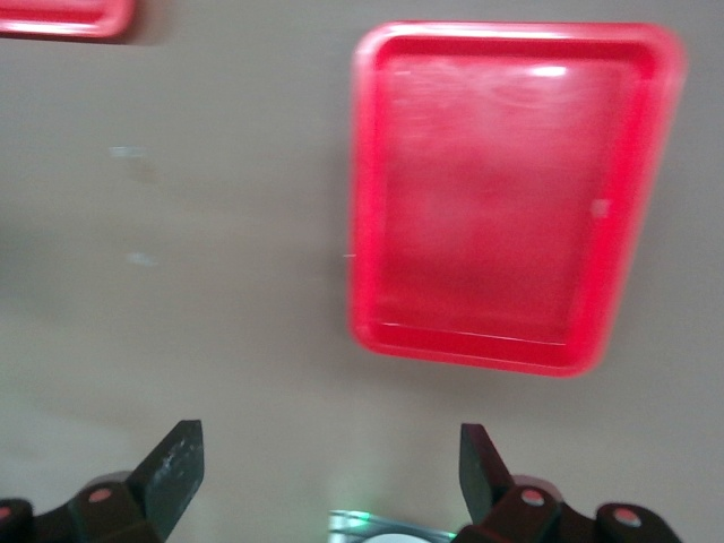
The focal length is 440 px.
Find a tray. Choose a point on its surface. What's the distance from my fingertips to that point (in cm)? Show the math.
Where the fingertips would meet: at (336, 432), depth ≈ 16.4 cm
Tray: at (510, 192), depth ≈ 43.7 cm
Ahead = object depth − fingertip depth = 43.7 − 16.4 = 27.3 cm
Right of the fingertips ≈ 15.7 cm
Down from the fingertips ≈ -14.0 cm
Distance = √(ahead² + right² + down²) = √(27.3² + 15.7² + (-14.0)²) = 34.5 cm
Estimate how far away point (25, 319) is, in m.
0.631
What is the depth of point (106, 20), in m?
0.427
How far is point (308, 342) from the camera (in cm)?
55.2
